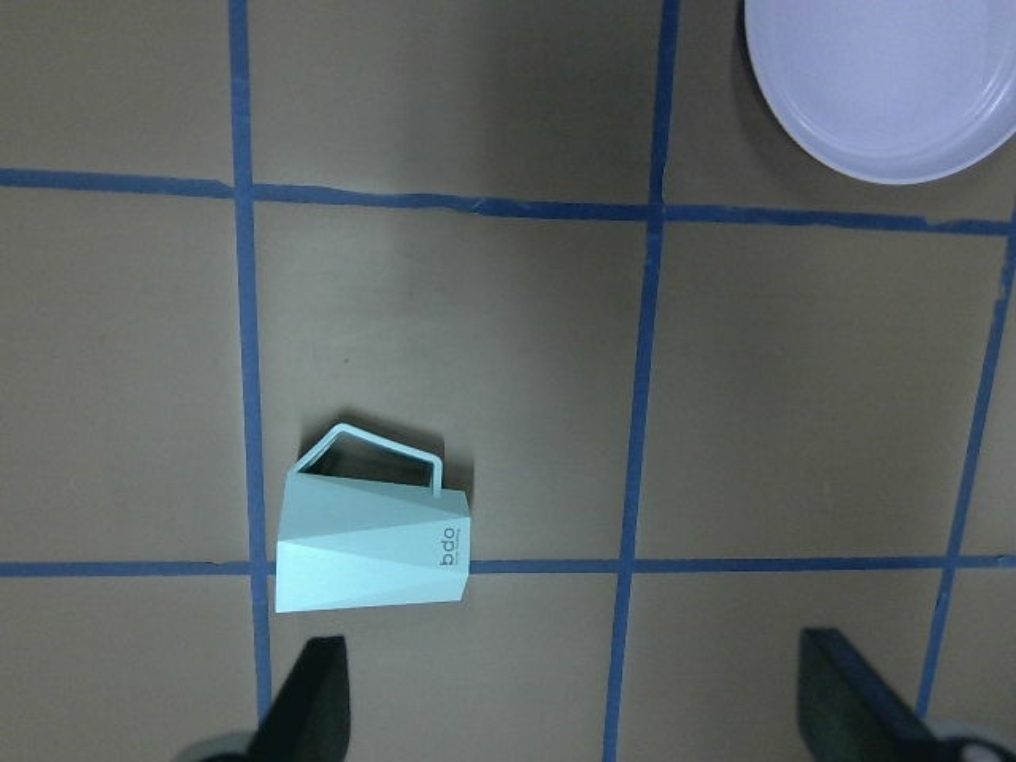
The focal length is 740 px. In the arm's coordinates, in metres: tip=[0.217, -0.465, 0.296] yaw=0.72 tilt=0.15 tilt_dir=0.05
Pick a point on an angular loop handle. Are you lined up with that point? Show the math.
Angular loop handle: at (340, 429)
Spot straight below the gripper: (476, 376)
Offset right in the picture ≈ -0.083 m
Offset up in the picture ≈ -0.025 m
Picture right, in the arm's axes = (cos(yaw), sin(yaw)) = (cos(0.72), sin(0.72)) = (0.752, 0.659)
Picture up, in the arm's axes = (-sin(yaw), cos(yaw)) = (-0.659, 0.752)
Move = offset right × picture right + offset up × picture up = -0.083 × (0.752, 0.659) + (-0.025) × (-0.659, 0.752) = (-0.046, -0.073) m
New position = tip + move = (0.217, -0.465) + (-0.046, -0.073) = (0.171, -0.538) m
Distance to move = √((-0.046)² + (-0.073)²) = 0.086 m
Lined up (within 0.02 m)? 0.086 ≥ 0.02, so no
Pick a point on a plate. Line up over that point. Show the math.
Plate: at (894, 91)
Spot straight below the gripper: (476, 376)
Offset right in the picture ≈ 0.257 m
Offset up in the picture ≈ 0.167 m
Picture right, in the arm's axes = (cos(yaw), sin(yaw)) = (cos(0.72), sin(0.72)) = (0.752, 0.659)
Picture up, in the arm's axes = (-sin(yaw), cos(yaw)) = (-0.659, 0.752)
Move = offset right × picture right + offset up × picture up = 0.257 × (0.752, 0.659) + 0.167 × (-0.659, 0.752) = (0.083, 0.295) m
New position = tip + move = (0.217, -0.465) + (0.083, 0.295) = (0.300, -0.170) m
Distance to move = √(0.083² + 0.295²) = 0.306 m
Already lined up (within 0.02 m)? 0.306 ≥ 0.02, so no
